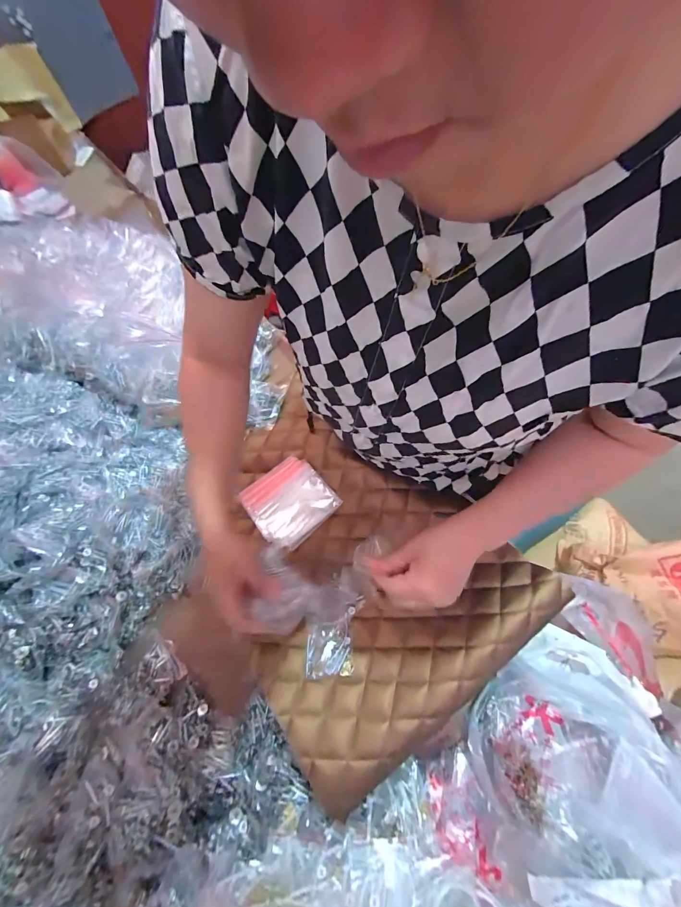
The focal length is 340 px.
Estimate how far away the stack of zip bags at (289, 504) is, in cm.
59.1
